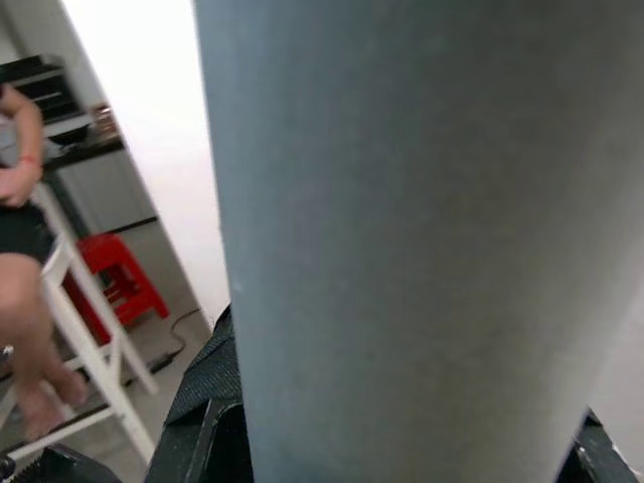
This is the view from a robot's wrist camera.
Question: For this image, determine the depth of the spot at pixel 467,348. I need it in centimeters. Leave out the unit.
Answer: 4.8

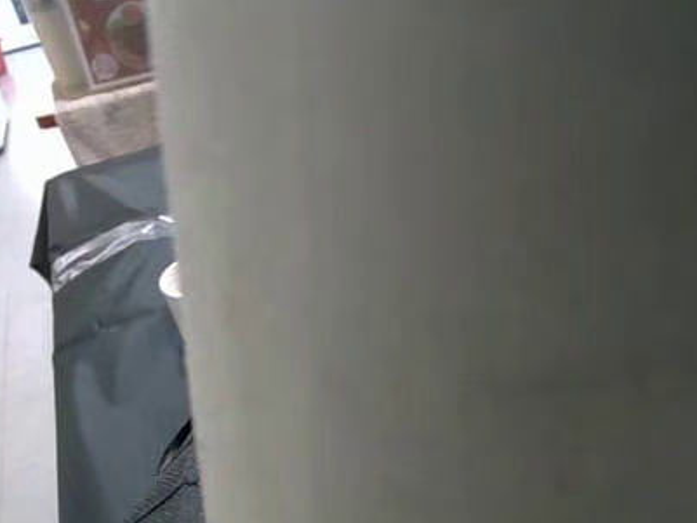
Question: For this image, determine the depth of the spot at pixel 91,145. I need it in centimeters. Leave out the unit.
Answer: 97.7

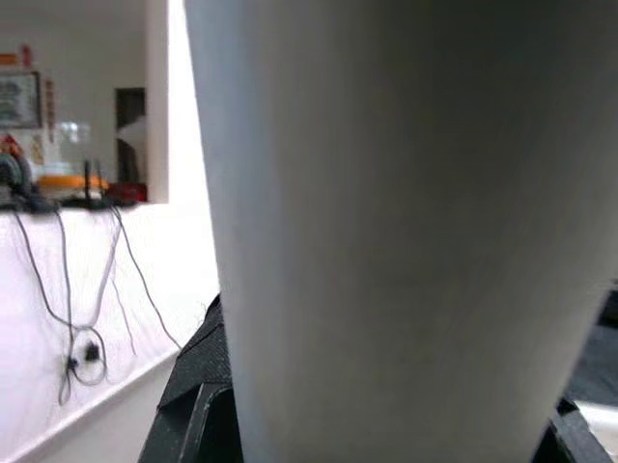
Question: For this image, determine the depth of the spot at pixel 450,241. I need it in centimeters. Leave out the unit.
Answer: 4.5

